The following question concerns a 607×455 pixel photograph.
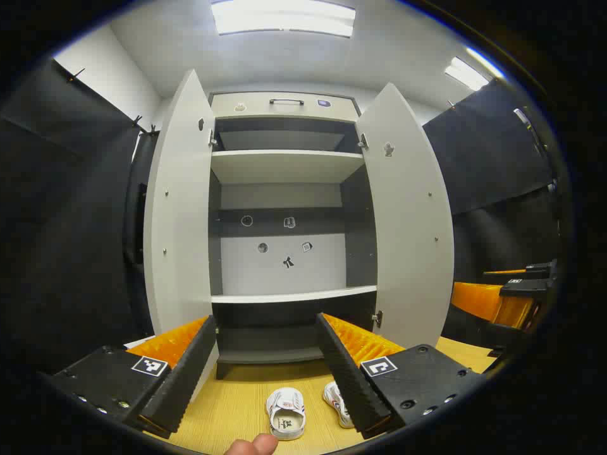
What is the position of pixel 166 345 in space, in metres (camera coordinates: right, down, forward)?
(-0.077, 0.081, 0.079)

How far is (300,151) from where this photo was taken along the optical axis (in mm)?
540

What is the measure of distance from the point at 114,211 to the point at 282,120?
89.7 centimetres

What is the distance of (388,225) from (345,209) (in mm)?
284

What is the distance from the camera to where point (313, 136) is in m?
0.69

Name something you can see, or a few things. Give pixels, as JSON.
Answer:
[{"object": "pale wooden desk", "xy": [236, 411]}]

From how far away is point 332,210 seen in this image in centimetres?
77.6

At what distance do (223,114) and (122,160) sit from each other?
0.71 meters

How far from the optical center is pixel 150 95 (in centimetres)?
111.6

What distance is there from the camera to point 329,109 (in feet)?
1.99

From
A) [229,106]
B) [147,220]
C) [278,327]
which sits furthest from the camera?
[278,327]

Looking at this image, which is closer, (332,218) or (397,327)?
(397,327)

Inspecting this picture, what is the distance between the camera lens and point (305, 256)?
29.12 inches

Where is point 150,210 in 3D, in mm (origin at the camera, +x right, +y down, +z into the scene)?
(-191, -25, 202)

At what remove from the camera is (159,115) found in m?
1.30

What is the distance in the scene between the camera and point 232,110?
533 millimetres

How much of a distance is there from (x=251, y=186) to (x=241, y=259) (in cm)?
30.8

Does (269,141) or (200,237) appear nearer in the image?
(200,237)
